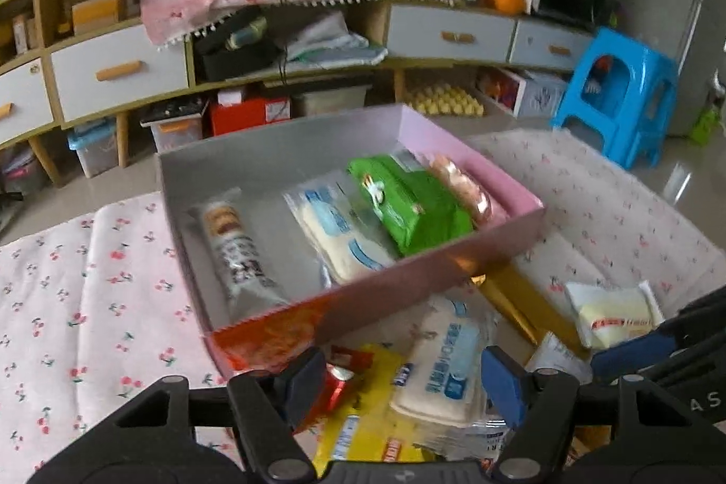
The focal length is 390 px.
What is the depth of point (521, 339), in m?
0.245
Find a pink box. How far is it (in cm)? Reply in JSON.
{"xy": [270, 160], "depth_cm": 33.0}
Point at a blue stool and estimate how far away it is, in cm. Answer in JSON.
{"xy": [633, 105], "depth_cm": 106.1}
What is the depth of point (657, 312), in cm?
26.2
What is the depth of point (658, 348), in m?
0.183
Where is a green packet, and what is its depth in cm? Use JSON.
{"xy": [419, 212], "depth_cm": 25.3}
